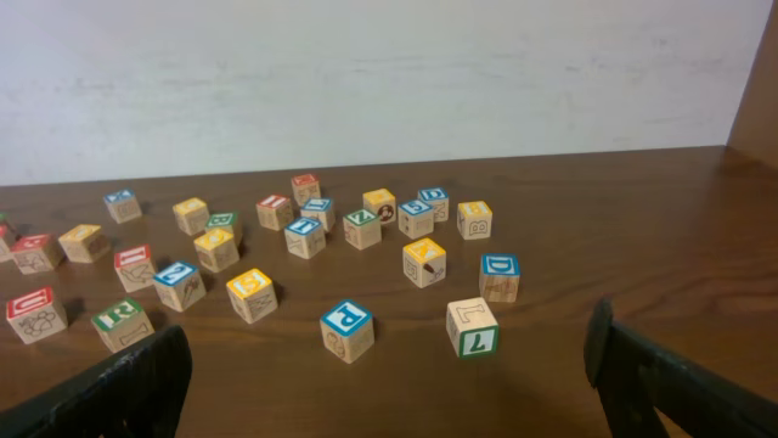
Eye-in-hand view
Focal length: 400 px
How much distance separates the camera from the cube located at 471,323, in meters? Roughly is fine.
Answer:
0.29 m.
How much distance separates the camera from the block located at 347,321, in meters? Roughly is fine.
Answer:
0.30 m.
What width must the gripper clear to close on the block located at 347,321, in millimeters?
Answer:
44 mm.
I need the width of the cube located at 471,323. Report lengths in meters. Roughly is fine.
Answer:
0.04 m.
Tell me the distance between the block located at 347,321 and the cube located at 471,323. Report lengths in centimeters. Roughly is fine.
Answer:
9 cm.
